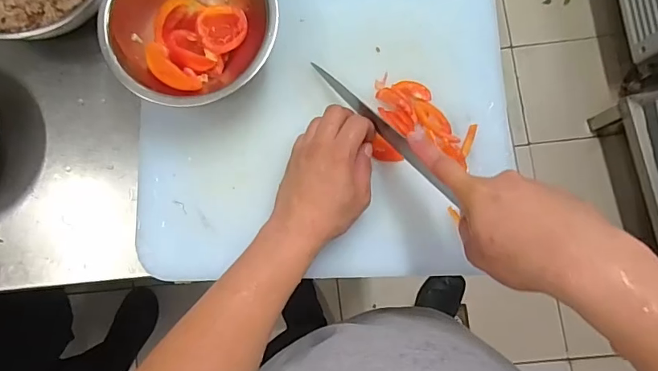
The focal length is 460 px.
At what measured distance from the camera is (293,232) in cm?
41.2

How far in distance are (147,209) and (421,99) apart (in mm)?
316

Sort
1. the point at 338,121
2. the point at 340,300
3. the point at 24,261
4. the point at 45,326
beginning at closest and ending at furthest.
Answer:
the point at 338,121, the point at 24,261, the point at 45,326, the point at 340,300

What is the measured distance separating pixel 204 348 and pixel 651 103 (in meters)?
1.269

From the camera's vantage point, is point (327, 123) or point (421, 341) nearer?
point (421, 341)

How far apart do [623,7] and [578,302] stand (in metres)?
1.264

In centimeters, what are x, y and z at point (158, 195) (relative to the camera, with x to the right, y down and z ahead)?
(-18.4, 1.1, 47.3)

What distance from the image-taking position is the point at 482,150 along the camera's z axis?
501 mm

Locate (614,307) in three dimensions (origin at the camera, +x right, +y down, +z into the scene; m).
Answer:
(0.164, 0.070, 0.285)

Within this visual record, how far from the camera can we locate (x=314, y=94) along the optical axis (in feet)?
1.659

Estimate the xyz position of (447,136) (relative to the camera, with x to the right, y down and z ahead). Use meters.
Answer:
(0.120, -0.051, 0.488)

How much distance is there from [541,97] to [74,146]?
130.7 cm

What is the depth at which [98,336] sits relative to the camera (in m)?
1.162

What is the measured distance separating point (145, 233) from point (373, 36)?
0.328 metres

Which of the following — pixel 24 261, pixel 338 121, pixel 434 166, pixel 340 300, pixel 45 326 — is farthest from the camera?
pixel 340 300

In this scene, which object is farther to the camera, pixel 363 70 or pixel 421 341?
pixel 363 70

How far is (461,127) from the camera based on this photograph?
1.636ft

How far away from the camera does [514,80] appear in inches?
56.01

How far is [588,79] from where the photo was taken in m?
1.433

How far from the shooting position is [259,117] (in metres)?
0.492

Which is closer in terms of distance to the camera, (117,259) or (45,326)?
(117,259)

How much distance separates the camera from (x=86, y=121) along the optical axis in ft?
1.644

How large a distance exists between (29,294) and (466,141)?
75.7 cm
